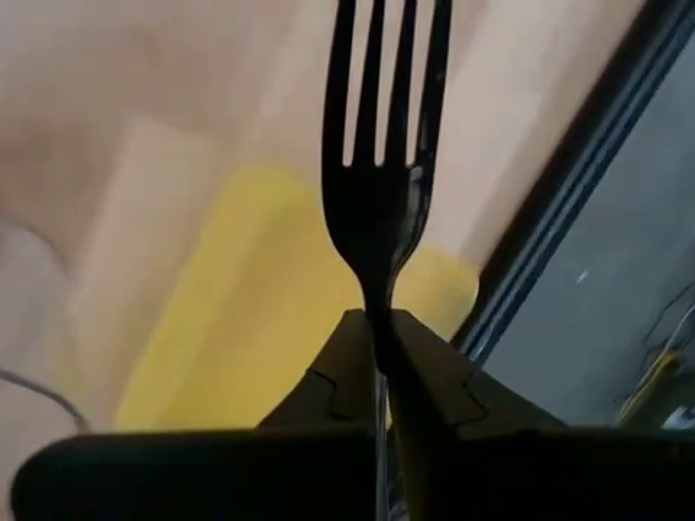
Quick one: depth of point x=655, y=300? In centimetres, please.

233 cm

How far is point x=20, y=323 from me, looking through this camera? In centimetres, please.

21 cm

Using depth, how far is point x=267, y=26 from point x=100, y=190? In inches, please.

4 in

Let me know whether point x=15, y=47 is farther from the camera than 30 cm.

no

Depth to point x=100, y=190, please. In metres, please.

0.20 m

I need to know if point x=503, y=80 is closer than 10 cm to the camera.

no

